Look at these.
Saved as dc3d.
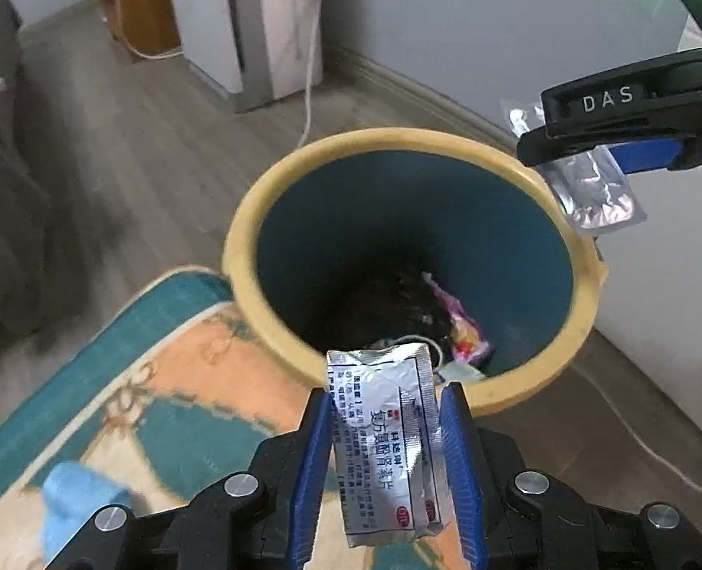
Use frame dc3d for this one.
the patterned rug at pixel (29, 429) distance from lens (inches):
9.3
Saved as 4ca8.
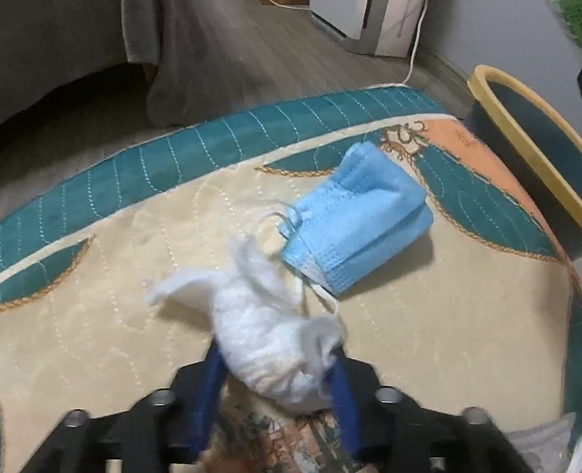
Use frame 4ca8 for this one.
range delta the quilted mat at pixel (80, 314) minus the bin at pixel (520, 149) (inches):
-2.5
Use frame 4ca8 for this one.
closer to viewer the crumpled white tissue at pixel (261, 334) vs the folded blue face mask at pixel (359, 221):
crumpled white tissue
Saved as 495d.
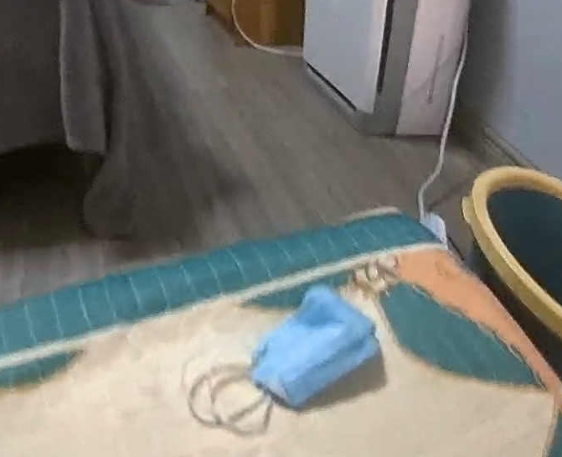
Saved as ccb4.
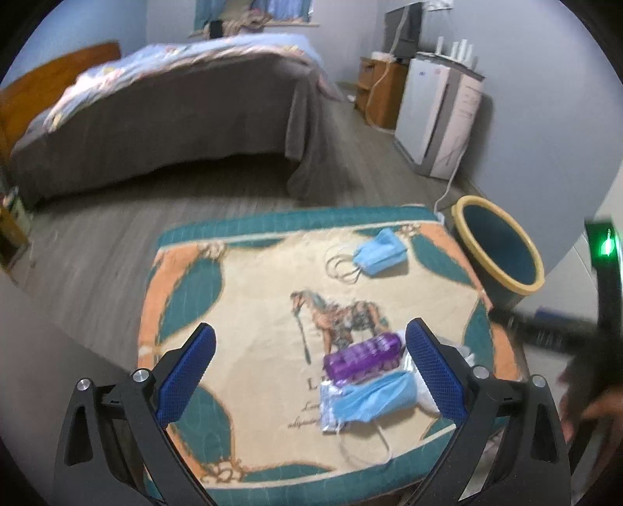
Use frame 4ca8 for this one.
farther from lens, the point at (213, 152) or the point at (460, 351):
point at (213, 152)
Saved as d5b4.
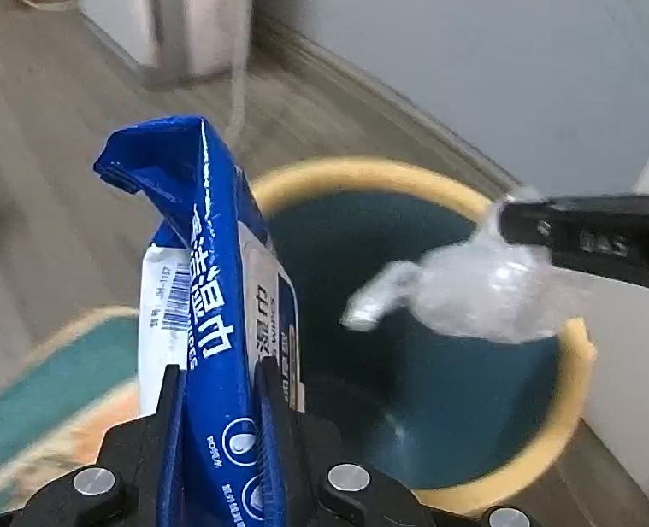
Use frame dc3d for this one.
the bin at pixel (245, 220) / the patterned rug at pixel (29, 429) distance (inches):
8.5
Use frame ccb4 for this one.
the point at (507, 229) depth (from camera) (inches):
17.4
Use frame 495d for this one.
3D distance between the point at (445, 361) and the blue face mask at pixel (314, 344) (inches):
3.9
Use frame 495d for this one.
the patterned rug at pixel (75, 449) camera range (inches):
9.9
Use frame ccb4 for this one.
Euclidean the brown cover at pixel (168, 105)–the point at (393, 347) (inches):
35.3
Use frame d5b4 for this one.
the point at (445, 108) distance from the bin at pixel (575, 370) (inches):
21.6
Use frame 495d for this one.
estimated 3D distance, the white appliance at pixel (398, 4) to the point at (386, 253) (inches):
30.3
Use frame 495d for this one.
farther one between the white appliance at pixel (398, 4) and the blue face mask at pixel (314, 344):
white appliance
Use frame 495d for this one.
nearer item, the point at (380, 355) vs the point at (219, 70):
point at (380, 355)
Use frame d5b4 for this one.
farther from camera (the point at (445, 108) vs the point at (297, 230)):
point at (445, 108)
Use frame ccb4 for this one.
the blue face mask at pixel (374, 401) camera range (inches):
7.5
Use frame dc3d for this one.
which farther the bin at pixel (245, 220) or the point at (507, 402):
bin at pixel (245, 220)
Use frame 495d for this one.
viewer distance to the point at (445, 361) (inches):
13.0
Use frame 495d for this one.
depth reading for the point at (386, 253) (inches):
15.9
